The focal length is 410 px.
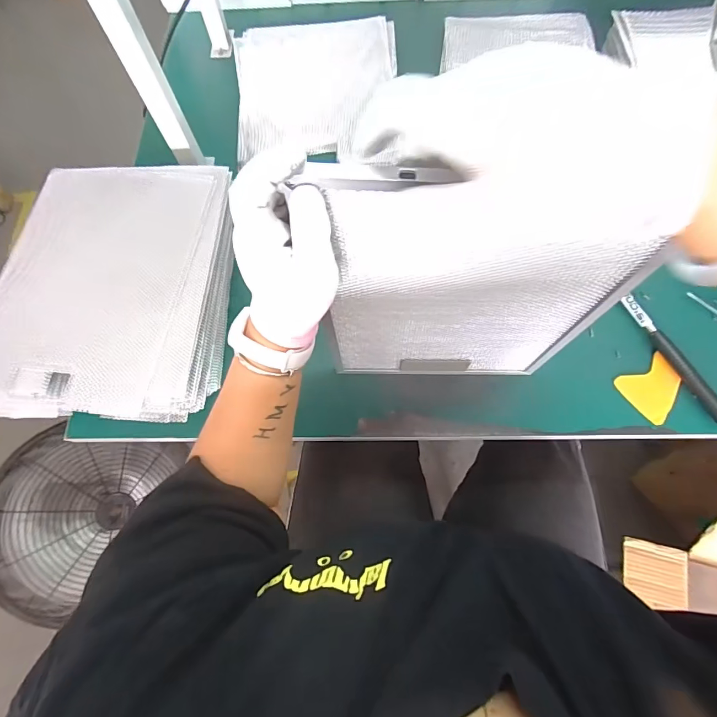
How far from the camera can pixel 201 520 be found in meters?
0.318

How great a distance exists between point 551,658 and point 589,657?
21mm

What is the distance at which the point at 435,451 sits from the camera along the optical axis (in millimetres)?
1252

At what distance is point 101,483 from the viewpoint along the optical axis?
0.928 metres

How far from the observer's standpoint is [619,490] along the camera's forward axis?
1229mm

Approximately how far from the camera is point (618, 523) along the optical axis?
47.35 inches

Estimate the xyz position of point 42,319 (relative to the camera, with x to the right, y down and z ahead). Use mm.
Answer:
(-412, -51, 539)

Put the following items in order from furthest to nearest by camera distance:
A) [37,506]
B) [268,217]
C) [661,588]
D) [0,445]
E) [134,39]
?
1. [0,445]
2. [37,506]
3. [661,588]
4. [134,39]
5. [268,217]

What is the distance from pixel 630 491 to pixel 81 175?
1.473 metres

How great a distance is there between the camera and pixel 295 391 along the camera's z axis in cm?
37.2

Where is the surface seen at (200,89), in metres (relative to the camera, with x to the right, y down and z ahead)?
(-0.320, -0.546, 0.838)

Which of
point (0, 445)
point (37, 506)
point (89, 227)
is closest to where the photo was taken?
point (89, 227)

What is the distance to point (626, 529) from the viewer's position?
1182 mm

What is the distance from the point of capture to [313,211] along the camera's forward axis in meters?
0.257

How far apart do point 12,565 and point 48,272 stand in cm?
65.3

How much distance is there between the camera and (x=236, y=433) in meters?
0.357

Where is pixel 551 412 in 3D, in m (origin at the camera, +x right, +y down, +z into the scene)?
(0.252, 0.071, 0.540)

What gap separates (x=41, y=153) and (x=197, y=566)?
8.175ft

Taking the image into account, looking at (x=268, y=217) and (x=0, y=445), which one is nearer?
(x=268, y=217)

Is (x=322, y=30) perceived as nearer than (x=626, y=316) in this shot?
No

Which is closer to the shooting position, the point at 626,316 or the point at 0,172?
the point at 626,316

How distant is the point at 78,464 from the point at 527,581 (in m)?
0.960

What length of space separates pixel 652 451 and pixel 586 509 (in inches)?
27.79
